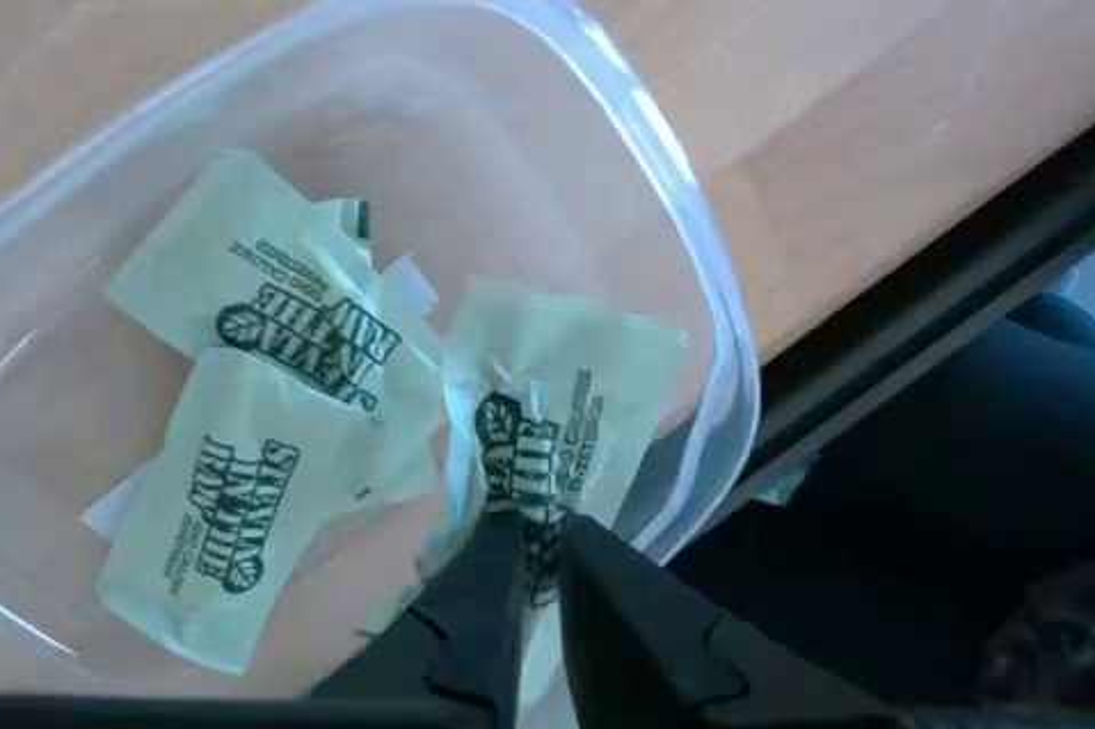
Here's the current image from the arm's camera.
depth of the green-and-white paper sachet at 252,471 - 13.1 centimetres
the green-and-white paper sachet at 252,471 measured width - 3.3 centimetres
